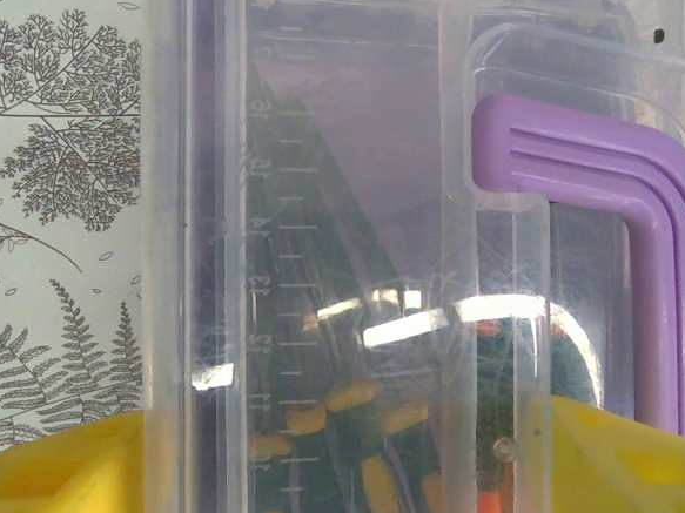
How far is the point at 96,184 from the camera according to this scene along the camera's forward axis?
0.617 ft

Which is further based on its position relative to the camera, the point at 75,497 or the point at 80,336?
the point at 80,336

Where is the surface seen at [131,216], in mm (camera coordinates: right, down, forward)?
(-89, -17, 192)

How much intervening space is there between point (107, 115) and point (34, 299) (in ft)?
0.266

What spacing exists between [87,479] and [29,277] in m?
0.143

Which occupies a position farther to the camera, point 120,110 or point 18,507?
point 120,110

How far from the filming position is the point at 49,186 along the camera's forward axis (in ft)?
0.601

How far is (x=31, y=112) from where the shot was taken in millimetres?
182

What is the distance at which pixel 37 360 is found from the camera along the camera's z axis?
7.11 inches

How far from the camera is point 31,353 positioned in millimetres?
180

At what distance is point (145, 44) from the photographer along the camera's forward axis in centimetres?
19.3

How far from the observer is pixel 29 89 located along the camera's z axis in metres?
0.182

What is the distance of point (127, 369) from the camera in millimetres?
190

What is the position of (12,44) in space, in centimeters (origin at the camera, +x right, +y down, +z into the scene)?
(-13.2, -8.5, 18.1)

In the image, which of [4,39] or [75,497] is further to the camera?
[4,39]

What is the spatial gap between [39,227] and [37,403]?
0.071 m

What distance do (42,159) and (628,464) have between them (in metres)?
0.212
